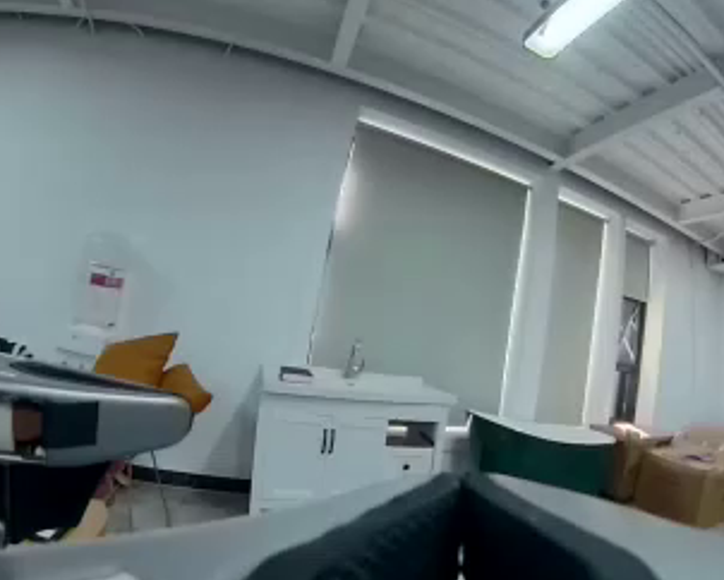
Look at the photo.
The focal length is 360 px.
Which one is closer up, the surface at 303,46 or the surface at 660,204?
=> Looks like the surface at 303,46.
How far from the camera would you say the surface at 257,63 is? (in metres)
=> Somewhere near 2.16 m.
What's the depth to the surface at 356,307? (in metres)
=> About 2.28 m from the camera.
Estimate how far from the lens the surface at 418,286 is. (in metres)
=> I'd say 2.36 m.
camera to the surface at 305,70 distance pls
(in metres)
=> Its depth is about 2.22 m.
Camera-to-surface at 298,298 range? (in metres)
=> Approximately 2.13 m.
